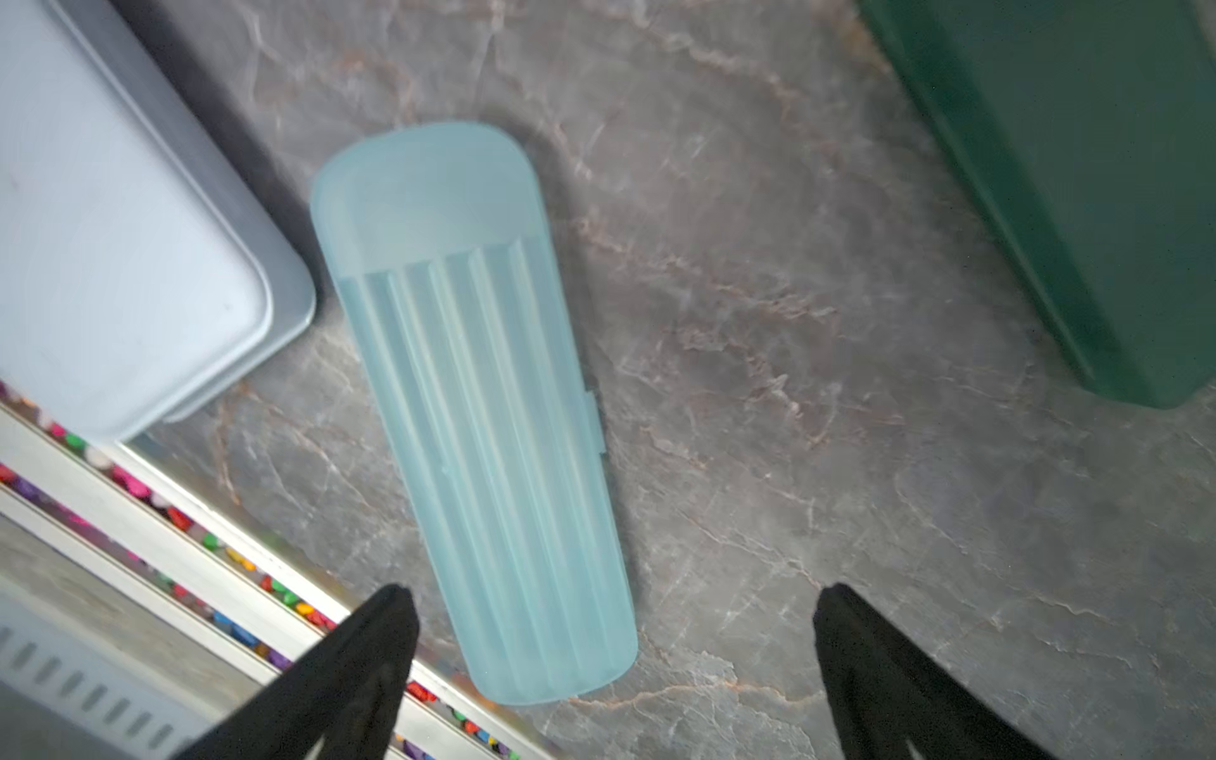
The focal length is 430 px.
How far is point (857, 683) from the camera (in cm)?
7.5
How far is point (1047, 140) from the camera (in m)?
0.138
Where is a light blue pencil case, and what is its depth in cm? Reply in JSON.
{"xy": [428, 209], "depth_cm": 14.0}
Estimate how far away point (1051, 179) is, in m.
0.141
